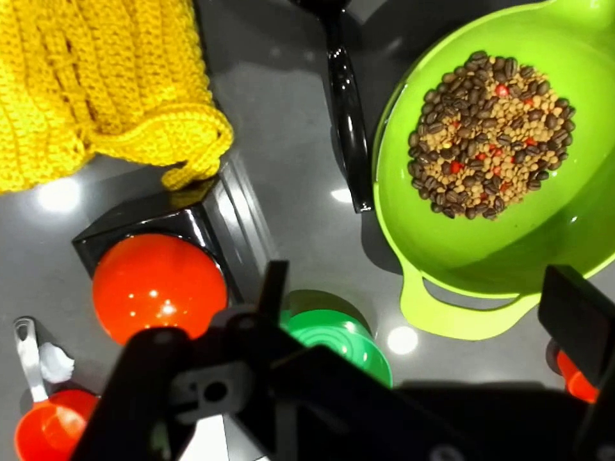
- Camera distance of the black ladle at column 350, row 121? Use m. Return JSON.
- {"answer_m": 0.343}
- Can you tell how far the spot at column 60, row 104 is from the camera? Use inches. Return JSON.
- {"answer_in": 13.3}
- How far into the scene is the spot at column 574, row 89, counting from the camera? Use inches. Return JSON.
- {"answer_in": 12.9}
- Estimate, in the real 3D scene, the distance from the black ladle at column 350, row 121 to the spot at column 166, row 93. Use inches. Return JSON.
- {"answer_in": 5.1}
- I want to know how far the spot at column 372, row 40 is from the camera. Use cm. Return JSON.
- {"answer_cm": 34.2}
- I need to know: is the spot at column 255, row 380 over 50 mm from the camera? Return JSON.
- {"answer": true}
